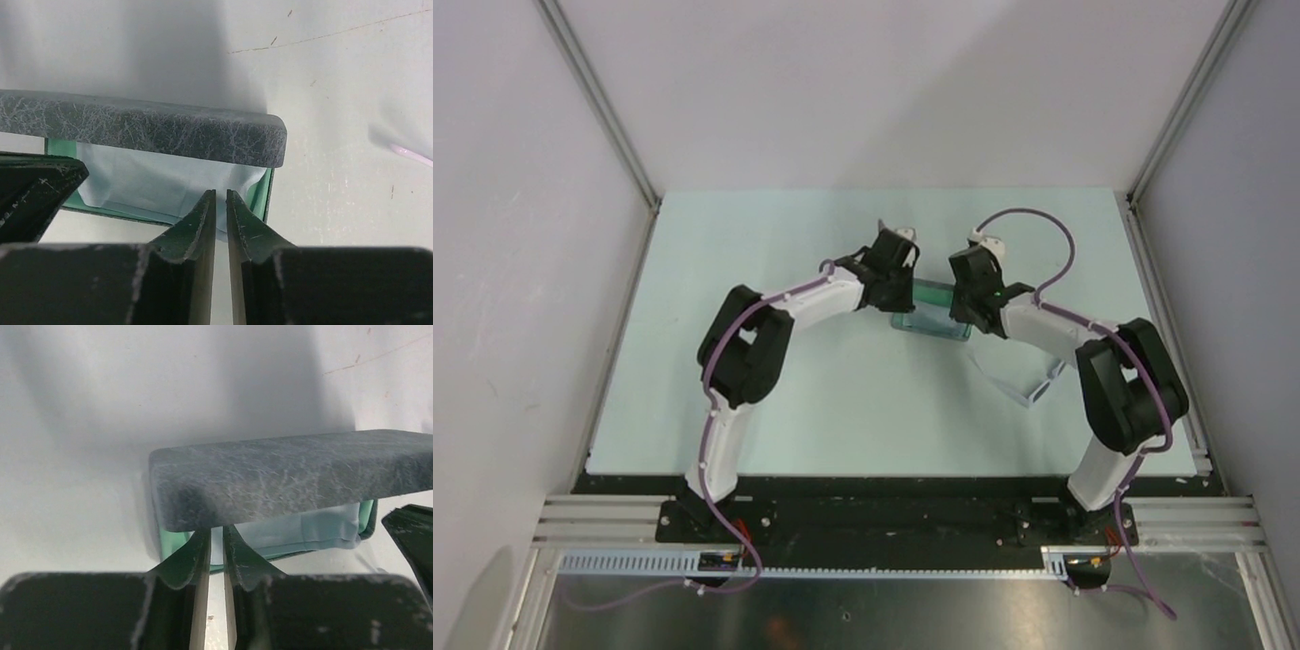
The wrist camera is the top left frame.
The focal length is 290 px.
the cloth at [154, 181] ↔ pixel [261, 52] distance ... 11.6 cm
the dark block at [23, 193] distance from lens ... 15.0 cm
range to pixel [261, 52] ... 18.7 cm
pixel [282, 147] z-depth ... 11.5 cm
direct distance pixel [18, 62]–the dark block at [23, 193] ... 12.3 cm
